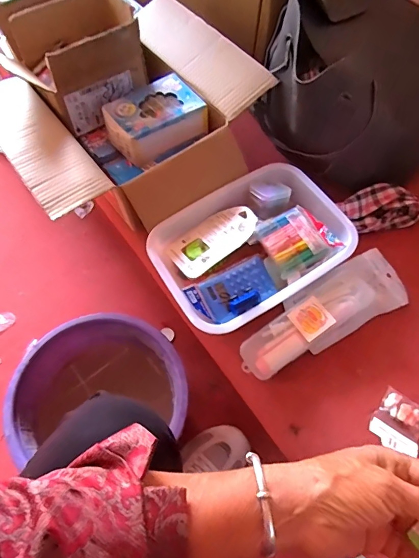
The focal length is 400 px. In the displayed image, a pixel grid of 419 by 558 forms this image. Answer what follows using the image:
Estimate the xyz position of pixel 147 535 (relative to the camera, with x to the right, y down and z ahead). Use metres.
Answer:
(-0.038, 0.155, 0.241)

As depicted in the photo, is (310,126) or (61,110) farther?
(61,110)

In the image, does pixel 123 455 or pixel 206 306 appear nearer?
pixel 123 455

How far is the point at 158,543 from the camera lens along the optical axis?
243 millimetres

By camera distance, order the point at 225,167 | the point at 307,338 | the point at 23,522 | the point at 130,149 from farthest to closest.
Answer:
1. the point at 225,167
2. the point at 130,149
3. the point at 307,338
4. the point at 23,522

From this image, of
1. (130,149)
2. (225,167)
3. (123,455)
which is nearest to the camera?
(123,455)

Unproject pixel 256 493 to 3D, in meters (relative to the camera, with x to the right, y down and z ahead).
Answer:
(0.030, 0.137, 0.256)

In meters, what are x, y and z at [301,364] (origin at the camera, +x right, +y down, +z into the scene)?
(0.140, 0.130, 0.607)

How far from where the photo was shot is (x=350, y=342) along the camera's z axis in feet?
1.984

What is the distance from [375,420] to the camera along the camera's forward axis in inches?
20.99

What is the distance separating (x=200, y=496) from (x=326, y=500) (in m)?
0.080

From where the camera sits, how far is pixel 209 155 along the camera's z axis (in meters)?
0.695

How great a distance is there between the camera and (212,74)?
0.691m

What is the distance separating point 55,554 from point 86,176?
51.1 centimetres

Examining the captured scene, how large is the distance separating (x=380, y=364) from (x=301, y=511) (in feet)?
1.308

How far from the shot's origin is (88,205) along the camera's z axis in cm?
97.2

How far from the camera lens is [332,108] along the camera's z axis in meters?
0.587

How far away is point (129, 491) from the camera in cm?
25.0

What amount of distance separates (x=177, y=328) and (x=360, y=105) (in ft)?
1.651

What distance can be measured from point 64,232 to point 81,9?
453mm

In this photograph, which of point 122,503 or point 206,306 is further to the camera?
point 206,306

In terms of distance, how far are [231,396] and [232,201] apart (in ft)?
1.154

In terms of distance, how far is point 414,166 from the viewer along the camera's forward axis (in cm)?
73.0
